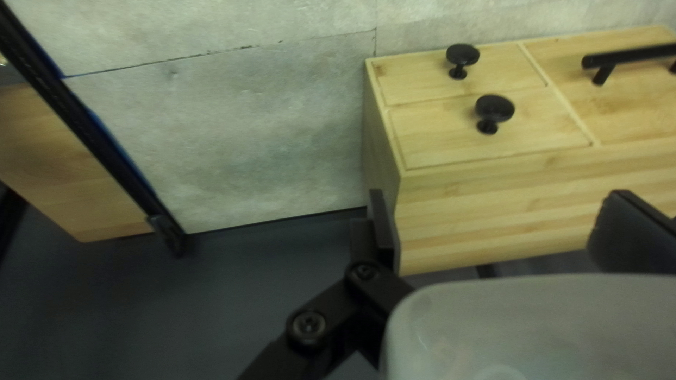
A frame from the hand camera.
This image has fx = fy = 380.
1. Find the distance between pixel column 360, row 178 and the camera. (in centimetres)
Around 55.9 centimetres.
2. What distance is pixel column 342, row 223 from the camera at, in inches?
About 25.0 inches from the camera.
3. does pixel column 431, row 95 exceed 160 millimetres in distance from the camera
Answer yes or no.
Yes
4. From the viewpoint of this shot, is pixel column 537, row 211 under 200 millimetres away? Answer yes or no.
No
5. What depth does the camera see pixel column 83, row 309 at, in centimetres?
I'd say 58.8 centimetres.
